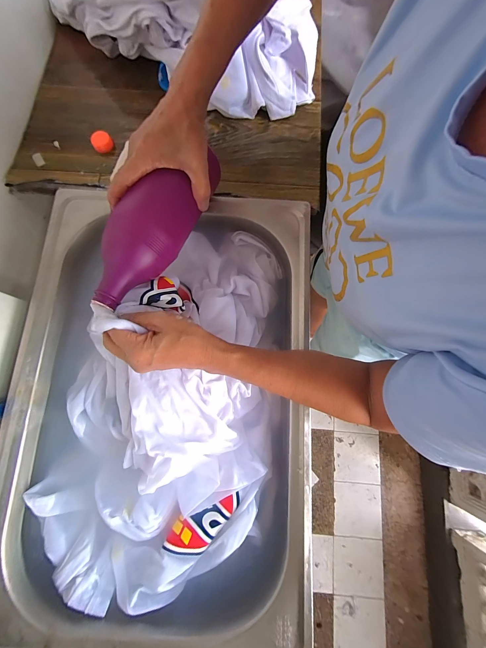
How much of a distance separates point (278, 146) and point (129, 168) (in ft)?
0.876

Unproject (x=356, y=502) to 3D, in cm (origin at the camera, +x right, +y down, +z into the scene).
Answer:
(47.8, 75.0, 105.0)

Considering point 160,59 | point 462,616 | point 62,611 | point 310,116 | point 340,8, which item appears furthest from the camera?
point 462,616

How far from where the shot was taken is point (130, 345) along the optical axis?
25.8cm

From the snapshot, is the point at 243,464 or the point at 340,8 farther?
the point at 340,8

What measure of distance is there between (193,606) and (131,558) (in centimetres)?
9.6

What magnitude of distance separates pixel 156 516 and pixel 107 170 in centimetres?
51.8

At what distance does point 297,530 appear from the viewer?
0.315 m

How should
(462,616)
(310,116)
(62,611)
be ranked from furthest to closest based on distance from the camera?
(462,616) > (310,116) > (62,611)

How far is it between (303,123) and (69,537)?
717mm

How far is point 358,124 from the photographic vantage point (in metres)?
0.197

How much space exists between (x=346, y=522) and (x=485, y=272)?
4.187ft

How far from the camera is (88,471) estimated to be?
36.0 cm

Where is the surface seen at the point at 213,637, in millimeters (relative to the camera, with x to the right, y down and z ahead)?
(-34, 365, 292)

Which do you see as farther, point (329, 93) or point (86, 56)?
point (329, 93)

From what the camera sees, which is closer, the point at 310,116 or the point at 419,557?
the point at 310,116

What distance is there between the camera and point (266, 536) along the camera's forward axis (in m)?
0.331

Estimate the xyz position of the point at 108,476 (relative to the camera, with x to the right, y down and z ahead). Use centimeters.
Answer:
(-19.0, 21.6, 35.6)

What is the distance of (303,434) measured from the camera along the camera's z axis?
1.080 feet

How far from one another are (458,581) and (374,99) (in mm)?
1450

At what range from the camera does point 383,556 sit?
3.316 feet

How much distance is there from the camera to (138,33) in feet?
1.225

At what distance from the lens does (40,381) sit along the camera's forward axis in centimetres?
35.5
